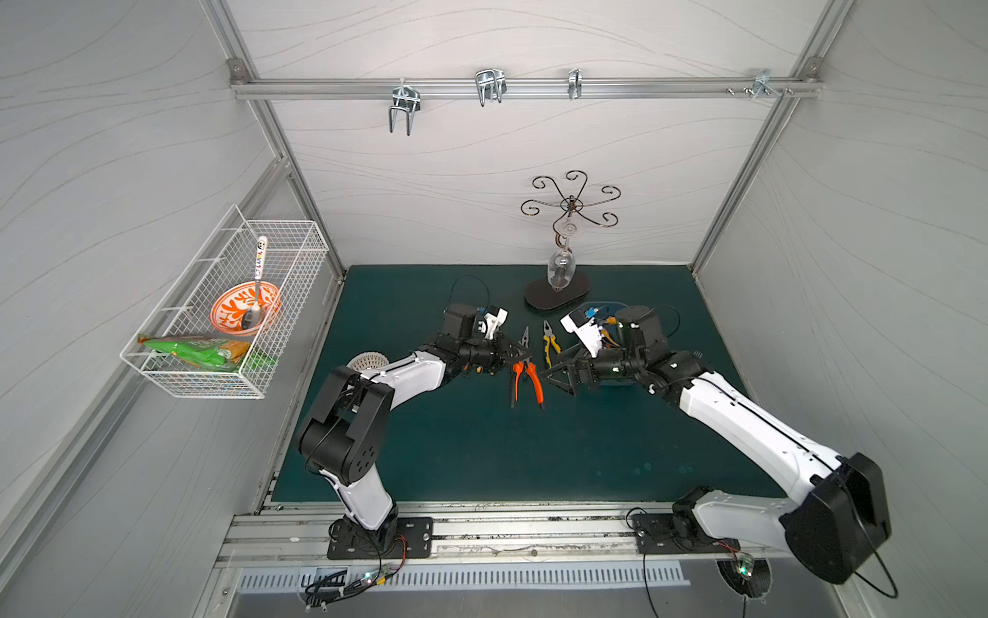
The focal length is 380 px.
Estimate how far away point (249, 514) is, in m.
0.82
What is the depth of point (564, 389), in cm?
69.1
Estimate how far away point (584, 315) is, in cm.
68.8
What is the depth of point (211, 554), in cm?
72.9
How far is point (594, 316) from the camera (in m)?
0.70
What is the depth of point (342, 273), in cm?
125.7
